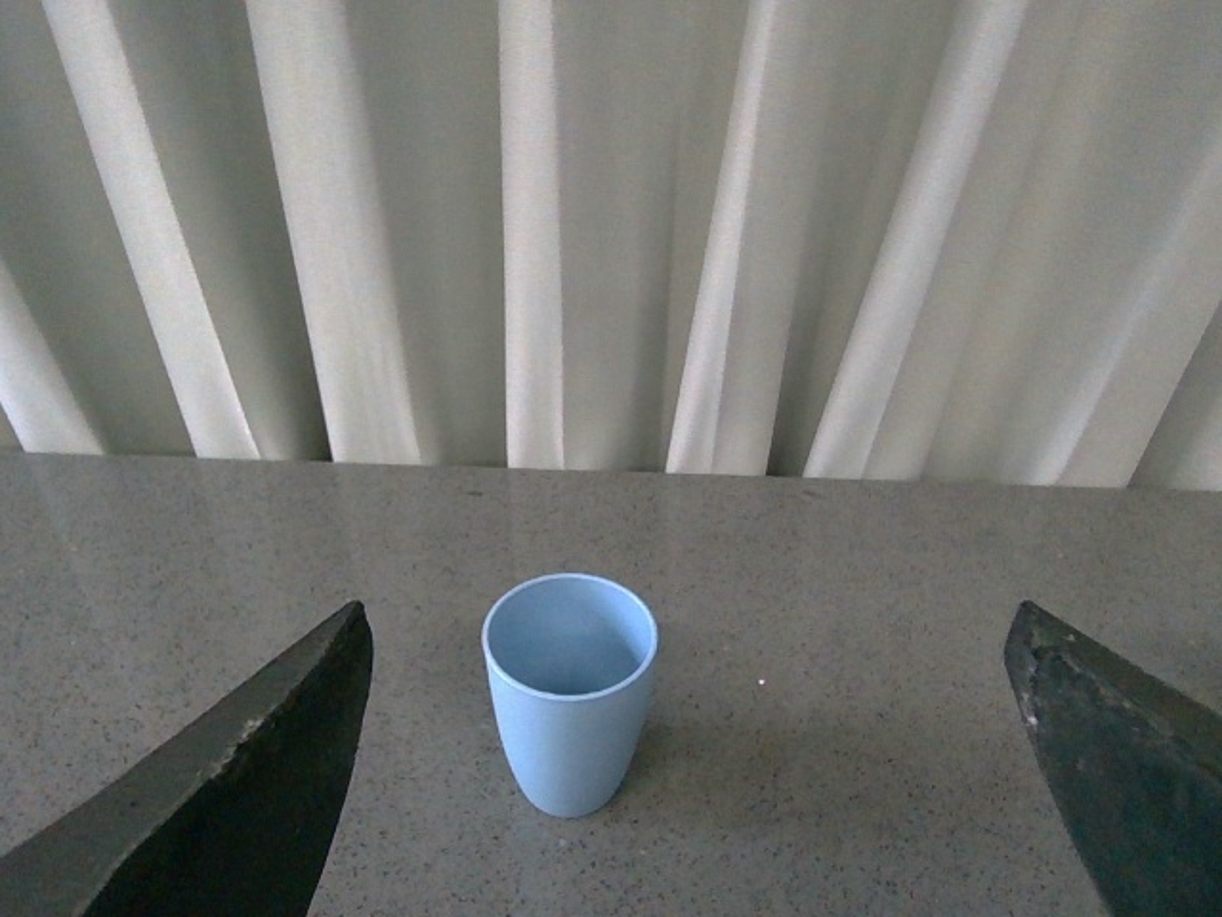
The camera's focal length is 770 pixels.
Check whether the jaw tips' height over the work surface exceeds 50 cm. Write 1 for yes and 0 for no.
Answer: 0
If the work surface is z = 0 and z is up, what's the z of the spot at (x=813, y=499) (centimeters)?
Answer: 0.0
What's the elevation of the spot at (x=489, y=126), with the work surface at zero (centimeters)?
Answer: 27.3
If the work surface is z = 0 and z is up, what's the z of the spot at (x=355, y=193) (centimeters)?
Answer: 23.3
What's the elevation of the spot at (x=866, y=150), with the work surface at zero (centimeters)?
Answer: 26.3
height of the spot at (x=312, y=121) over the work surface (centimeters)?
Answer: 27.8
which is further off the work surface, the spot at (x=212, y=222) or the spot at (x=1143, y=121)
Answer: spot at (x=1143, y=121)
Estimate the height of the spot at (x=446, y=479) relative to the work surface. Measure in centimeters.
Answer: 0.0
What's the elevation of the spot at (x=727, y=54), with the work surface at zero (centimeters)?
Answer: 32.0
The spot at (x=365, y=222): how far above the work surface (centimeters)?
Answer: 21.3
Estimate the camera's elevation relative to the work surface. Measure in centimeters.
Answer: 34.6
